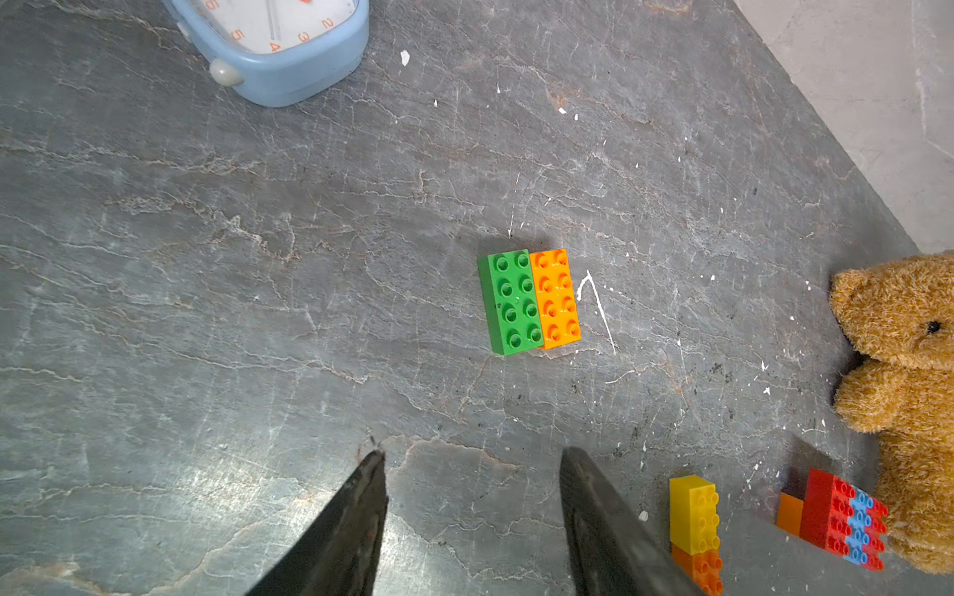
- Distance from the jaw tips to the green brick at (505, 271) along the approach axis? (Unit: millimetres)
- Approximately 138 millimetres.
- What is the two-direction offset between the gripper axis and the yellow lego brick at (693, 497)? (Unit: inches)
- Right 7.0 inches, then down 7.1 inches.
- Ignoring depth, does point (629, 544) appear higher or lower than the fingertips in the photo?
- Lower.
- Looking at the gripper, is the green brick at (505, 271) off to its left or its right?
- Right.
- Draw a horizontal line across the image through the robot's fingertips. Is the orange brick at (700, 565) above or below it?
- Below.
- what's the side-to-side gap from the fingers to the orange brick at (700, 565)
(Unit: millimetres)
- Right 179 millimetres.
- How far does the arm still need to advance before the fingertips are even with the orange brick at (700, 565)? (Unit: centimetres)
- Approximately 8.0 centimetres.
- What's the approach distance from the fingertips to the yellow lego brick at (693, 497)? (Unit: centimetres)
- Approximately 10.6 centimetres.
